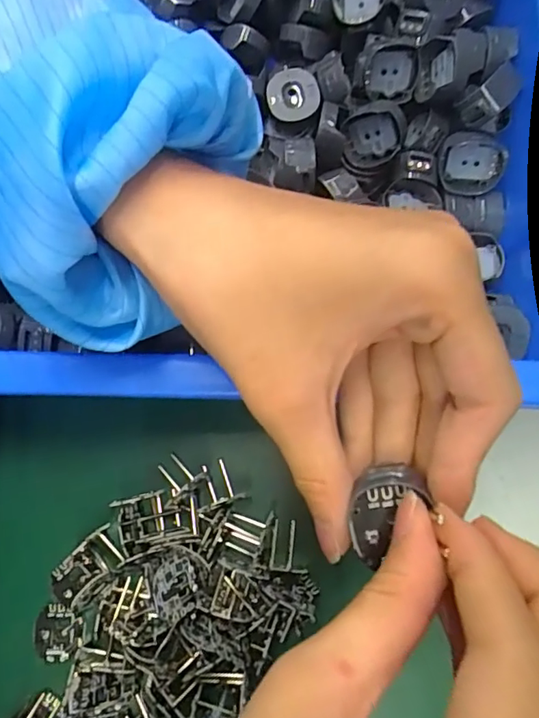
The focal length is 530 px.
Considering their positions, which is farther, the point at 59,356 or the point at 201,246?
the point at 59,356

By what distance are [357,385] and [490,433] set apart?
0.140ft

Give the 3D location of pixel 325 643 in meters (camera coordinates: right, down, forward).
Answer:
(0.013, 0.066, 0.123)

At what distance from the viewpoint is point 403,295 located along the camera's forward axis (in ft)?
0.40

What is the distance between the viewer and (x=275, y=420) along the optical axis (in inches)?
5.59

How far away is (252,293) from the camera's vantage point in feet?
0.43

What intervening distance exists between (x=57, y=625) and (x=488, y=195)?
28.0 centimetres

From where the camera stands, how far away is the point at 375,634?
0.400ft

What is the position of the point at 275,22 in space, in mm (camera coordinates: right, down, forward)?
(3, -168, 265)

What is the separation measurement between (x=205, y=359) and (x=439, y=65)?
0.17m

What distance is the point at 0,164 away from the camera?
133mm

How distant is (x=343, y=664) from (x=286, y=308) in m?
0.08

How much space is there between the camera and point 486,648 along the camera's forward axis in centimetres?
10.1

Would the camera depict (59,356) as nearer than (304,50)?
Yes

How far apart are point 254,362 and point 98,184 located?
5.8cm

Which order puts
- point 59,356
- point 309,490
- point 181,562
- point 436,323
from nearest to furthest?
point 436,323 → point 309,490 → point 59,356 → point 181,562

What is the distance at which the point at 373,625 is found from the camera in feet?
0.40

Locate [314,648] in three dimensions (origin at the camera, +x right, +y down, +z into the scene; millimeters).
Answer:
(11, 67, 123)

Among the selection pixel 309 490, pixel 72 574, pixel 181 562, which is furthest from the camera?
pixel 72 574

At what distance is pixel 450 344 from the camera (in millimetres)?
128

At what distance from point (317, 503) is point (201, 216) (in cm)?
8.7

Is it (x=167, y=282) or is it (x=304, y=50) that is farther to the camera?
(x=304, y=50)

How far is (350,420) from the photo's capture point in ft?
0.54
